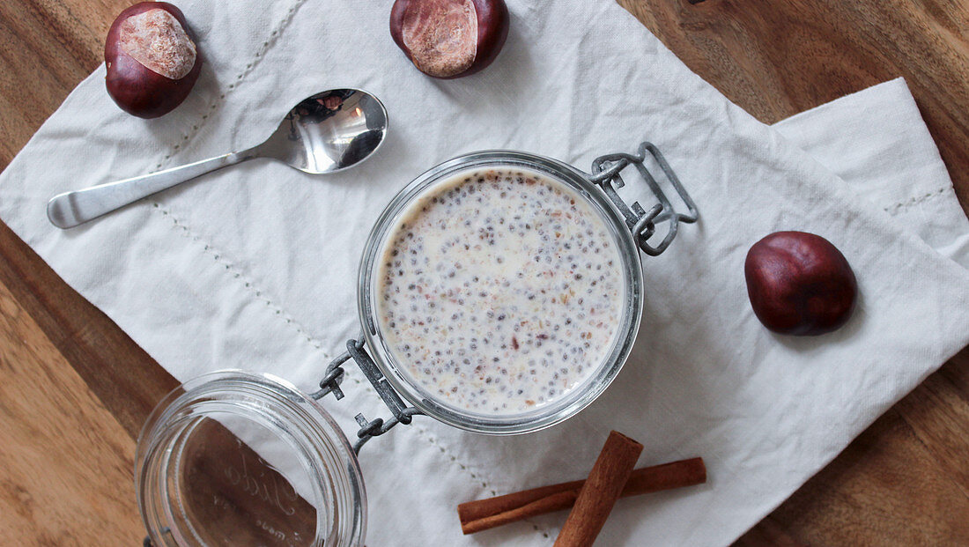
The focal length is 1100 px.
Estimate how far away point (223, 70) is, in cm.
41.2
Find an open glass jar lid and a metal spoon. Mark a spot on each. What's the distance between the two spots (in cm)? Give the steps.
Open glass jar lid: at (247, 468), depth ≈ 40.6 cm
Metal spoon: at (292, 144), depth ≈ 40.9 cm
Offset across the image ≈ 12.1 cm
Depth offset = 40.9 - 40.6 = 0.3 cm
Distance = √(offset across the image² + depth offset²) = √(12.1² + 0.3²) = 12.1 cm
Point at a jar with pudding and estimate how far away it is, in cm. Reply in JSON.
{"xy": [434, 337], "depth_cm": 37.5}
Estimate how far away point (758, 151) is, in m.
0.401
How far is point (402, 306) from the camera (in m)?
0.376
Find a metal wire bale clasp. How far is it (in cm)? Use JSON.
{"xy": [377, 385], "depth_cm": 38.0}
